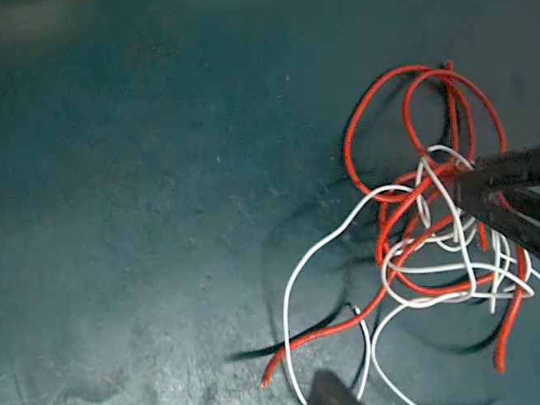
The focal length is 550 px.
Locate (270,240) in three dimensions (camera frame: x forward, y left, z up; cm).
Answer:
(29.8, 0.2, -1.6)

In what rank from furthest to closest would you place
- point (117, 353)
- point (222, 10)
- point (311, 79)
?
point (311, 79)
point (222, 10)
point (117, 353)

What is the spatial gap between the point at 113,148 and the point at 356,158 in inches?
5.32

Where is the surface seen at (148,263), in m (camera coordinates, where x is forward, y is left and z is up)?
(0.268, 0.059, -0.027)

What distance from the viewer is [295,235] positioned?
30.4cm

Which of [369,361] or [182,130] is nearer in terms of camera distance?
[182,130]

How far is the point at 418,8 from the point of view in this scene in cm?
35.1

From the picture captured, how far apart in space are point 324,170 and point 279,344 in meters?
0.087

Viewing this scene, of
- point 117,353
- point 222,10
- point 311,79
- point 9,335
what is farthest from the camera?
point 311,79

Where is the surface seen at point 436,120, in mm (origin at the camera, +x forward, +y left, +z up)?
(349, -91, 47)

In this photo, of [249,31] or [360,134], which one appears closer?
[249,31]

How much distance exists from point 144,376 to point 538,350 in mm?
221

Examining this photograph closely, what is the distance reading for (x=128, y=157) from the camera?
26.6 cm

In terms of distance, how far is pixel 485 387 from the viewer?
0.348 meters

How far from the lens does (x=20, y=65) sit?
0.243 metres

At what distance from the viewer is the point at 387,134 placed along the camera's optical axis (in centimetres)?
33.4

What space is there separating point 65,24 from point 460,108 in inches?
9.20

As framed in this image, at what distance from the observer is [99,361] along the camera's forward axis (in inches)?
10.07

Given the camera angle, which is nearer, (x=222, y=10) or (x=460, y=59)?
(x=222, y=10)

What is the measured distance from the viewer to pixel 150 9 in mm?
275

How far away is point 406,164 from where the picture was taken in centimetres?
33.8

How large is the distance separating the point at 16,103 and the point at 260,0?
0.145 m

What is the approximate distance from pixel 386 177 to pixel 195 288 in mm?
123
